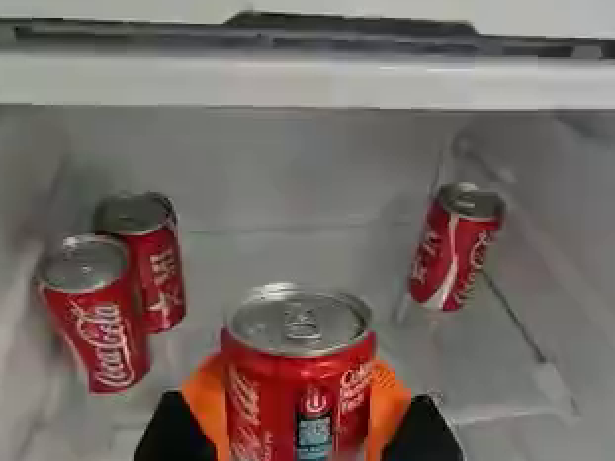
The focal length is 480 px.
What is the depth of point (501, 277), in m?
0.450
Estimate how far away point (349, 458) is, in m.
0.188
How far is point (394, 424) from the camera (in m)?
0.157
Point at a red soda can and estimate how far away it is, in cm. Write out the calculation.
Pixel: (467, 216)
Opposite edges: (429, 308), (477, 188)
Size in the image = √((477 − 429)² + (308 − 188)²) = 129 px
Physical size ≈ 11.3 cm
Depth = focal length × physical size ÷ size in the image = 480 × 11.3 ÷ 129 = 42.0 cm
